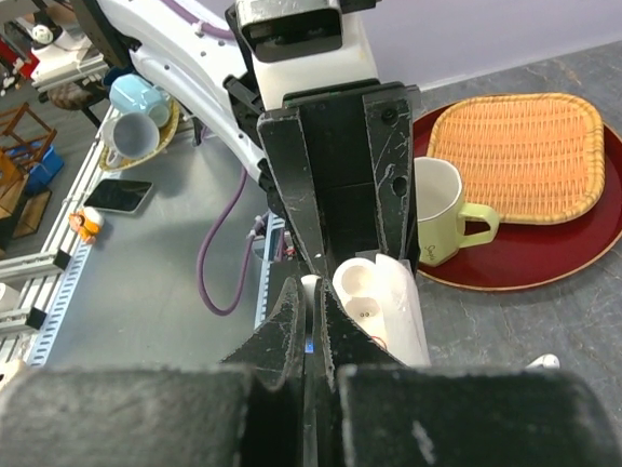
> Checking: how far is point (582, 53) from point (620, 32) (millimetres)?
70 millimetres.
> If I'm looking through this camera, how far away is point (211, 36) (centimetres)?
36.6 centimetres.
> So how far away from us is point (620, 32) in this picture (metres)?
0.607 metres.
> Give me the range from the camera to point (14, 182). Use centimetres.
235.7 centimetres.
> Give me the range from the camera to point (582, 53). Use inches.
23.6 inches.
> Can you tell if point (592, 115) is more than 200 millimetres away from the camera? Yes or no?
Yes.
